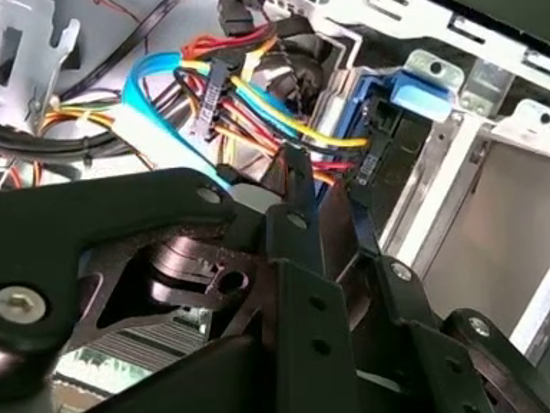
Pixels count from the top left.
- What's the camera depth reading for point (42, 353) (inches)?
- 2.6 inches
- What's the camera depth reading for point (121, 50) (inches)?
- 12.7 inches
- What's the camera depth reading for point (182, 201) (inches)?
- 4.1 inches
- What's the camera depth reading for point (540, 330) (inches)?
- 6.8 inches
